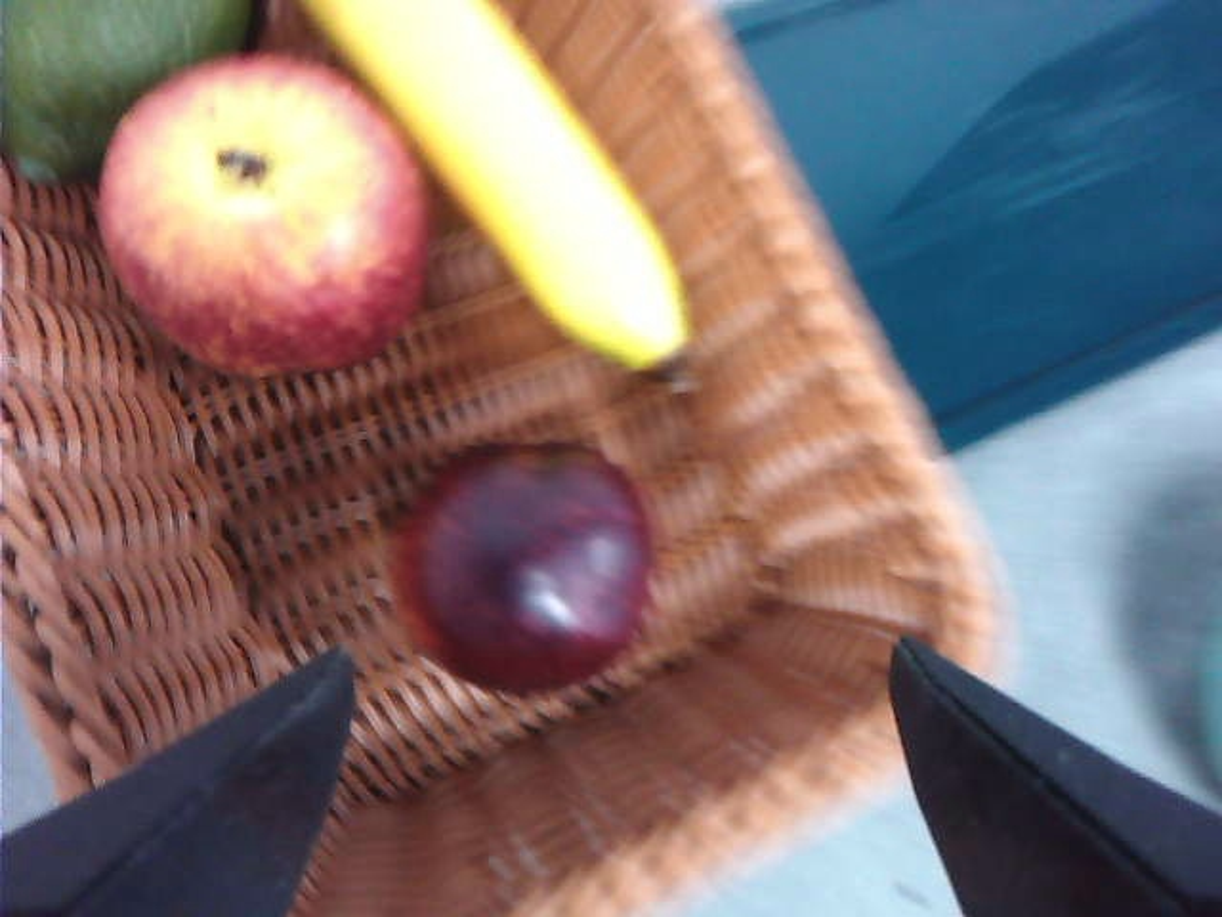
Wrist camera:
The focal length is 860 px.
Q1. Judging by the image, how wide do you think the plum is? Measure in metres.
A1. 0.056 m

Q2. Checking: how far is the banana at (506, 172) from the plum at (526, 562)? Measure in metres.
A2. 0.102 m

Q3. What distance separates the green fruit at (105, 65) from the red-yellow peach-like fruit at (264, 213)? Measure in metres.
A3. 0.063 m

Q4. The red-yellow peach-like fruit at (264, 213) vs the banana, which is nearer the lens?
A4. the red-yellow peach-like fruit

